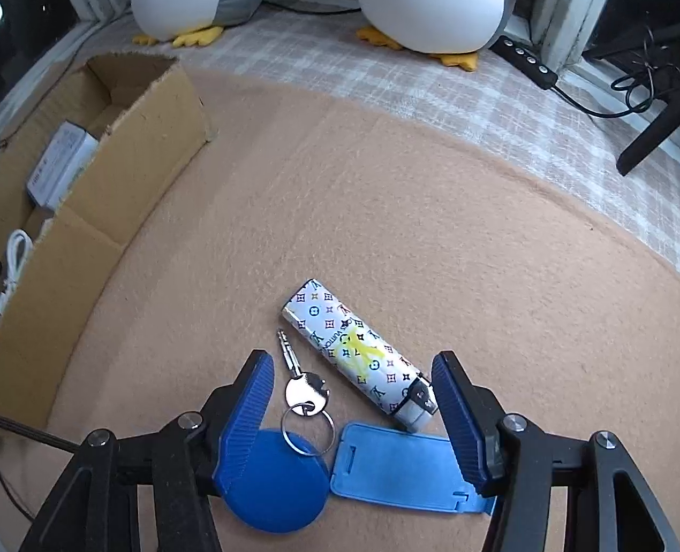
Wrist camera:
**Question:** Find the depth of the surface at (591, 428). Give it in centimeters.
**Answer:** 12.4 centimeters

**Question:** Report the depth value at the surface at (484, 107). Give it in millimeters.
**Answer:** 200 millimeters

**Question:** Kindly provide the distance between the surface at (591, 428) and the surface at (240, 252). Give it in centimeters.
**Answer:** 21.3 centimeters

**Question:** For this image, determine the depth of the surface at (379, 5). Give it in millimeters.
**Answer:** 186 millimeters

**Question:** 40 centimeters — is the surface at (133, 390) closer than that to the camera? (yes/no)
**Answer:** yes

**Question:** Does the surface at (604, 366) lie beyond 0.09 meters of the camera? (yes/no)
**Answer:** yes

